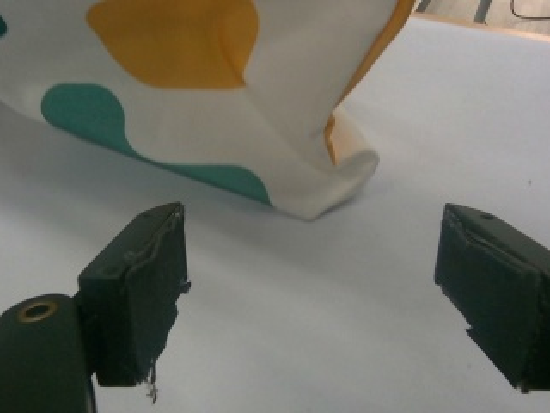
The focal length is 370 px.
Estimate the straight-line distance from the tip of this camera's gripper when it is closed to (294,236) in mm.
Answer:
107

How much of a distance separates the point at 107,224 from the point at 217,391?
124mm

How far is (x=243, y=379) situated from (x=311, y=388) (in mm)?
32

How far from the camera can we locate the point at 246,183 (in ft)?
0.73

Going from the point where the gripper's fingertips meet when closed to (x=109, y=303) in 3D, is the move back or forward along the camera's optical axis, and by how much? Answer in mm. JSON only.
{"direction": "back", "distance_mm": 45}

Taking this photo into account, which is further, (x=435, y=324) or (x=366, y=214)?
(x=366, y=214)

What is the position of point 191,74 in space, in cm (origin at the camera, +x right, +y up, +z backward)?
(-4.0, 6.4, -18.1)

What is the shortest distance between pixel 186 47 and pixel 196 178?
3.59 inches

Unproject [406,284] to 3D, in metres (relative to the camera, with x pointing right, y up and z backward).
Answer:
(0.069, -0.041, -0.196)

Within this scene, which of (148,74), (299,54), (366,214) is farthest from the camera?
(366,214)

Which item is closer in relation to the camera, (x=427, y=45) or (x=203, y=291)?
(x=203, y=291)

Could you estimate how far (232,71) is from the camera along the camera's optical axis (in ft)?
0.57

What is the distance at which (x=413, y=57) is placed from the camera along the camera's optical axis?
0.34 m

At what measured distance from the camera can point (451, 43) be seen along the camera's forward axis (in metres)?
0.35

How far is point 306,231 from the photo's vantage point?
0.22 m

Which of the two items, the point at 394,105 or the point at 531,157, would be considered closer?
the point at 531,157

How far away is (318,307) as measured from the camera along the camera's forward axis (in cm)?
19.1

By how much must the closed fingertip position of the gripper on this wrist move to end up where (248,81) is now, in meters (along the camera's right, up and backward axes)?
(-0.023, 0.065, -0.063)

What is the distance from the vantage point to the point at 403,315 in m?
0.19

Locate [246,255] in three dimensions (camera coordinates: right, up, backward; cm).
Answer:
(-1.6, -2.8, -21.3)

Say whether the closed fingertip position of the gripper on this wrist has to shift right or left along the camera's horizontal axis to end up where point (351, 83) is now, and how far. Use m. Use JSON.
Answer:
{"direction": "right", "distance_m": 0.024}

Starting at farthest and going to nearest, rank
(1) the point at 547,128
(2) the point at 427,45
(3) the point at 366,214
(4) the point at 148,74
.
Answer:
1. (2) the point at 427,45
2. (1) the point at 547,128
3. (3) the point at 366,214
4. (4) the point at 148,74

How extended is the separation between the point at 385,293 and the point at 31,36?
0.23 m

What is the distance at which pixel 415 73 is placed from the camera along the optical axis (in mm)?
320

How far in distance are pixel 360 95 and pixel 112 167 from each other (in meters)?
0.20

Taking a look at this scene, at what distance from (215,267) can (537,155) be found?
0.22m

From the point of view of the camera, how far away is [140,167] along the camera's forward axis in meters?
0.26
